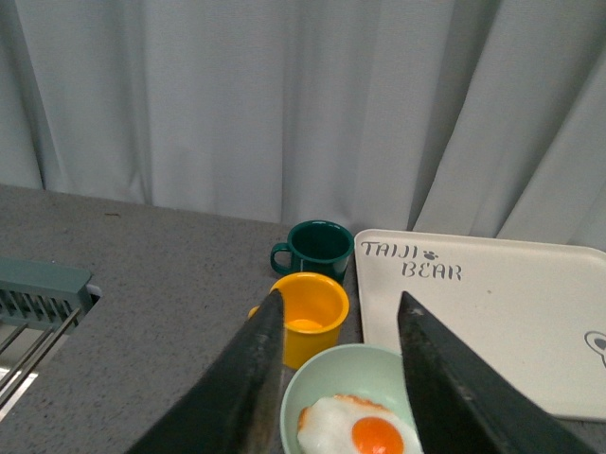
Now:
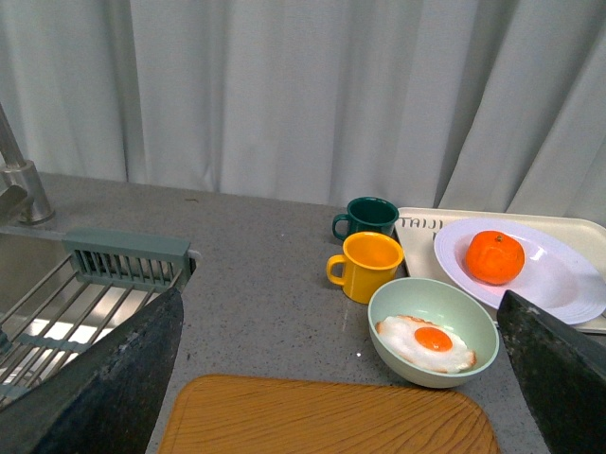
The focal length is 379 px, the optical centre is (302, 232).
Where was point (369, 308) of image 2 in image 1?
[287, 394]
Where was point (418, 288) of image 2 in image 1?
[363, 360]
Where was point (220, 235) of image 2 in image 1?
[134, 264]
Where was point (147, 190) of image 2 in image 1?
[63, 201]
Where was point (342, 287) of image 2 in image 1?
hidden
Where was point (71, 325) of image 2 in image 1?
out of view
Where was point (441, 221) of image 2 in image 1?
[416, 248]
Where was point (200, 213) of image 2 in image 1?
[119, 232]
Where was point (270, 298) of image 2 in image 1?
[173, 359]
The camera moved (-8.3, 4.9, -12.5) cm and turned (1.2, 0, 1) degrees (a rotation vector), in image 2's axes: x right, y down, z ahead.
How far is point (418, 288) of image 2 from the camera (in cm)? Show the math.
Same point in image 1: (363, 360)
Lens distortion: small
With the camera's turn undone = (363, 360) rotated by (-1.2, 0, -1) degrees = (366, 368)
Shift in y = 368 - 288 = 80 px
Pixels from centre = 368 - 232 = 136 px
Depth = (focal length × move down - pixels from centre × move ahead) / shift = (379 × 4.9 - 136 × (-12.5)) / 80 = (1857.1 - (-1700)) / 80 = 3557.1 / 80 = 44.5 cm
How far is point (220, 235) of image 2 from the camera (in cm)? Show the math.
Same point in image 1: (134, 264)
Lens distortion: small
With the camera's turn undone = (134, 264) rotated by (-1.2, 0, -1) degrees = (134, 275)
Shift in x = 134 - 220 = -86 px
Pixels from centre = 134 - 302 = -168 px
Depth = (focal length × move right - pixels from centre × move ahead) / shift = (379 × (-8.3) - (-168) × (-12.5)) / (-86) = (-3145.7 - 2100) / (-86) = -5245.7 / (-86) = 61.0 cm
